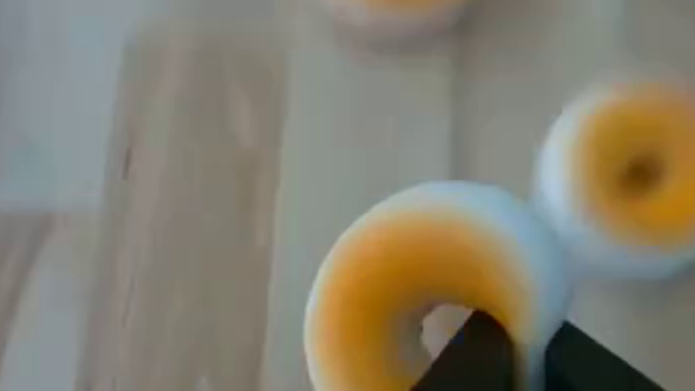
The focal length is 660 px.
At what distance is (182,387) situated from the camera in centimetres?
17.0

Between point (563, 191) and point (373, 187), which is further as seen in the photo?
point (373, 187)

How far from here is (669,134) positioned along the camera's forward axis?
0.510 feet

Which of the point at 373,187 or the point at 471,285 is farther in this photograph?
the point at 373,187

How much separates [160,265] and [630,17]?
0.14 metres

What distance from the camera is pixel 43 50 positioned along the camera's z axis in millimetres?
194

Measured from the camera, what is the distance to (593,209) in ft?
0.50

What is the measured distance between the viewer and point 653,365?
6.28 inches

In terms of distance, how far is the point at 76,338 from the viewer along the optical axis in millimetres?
175

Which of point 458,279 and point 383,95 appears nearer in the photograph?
point 458,279

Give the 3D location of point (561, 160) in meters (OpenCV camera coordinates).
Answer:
(0.053, -0.009, 0.157)

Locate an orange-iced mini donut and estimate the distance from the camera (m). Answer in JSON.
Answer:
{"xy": [405, 314], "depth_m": 0.112}

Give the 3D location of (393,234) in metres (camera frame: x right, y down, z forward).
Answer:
(0.008, 0.006, 0.110)

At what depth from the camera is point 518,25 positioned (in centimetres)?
18.4

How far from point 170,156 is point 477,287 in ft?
0.35

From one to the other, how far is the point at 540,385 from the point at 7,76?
164mm

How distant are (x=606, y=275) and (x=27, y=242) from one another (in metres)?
0.15

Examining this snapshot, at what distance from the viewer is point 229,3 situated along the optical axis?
19.2cm
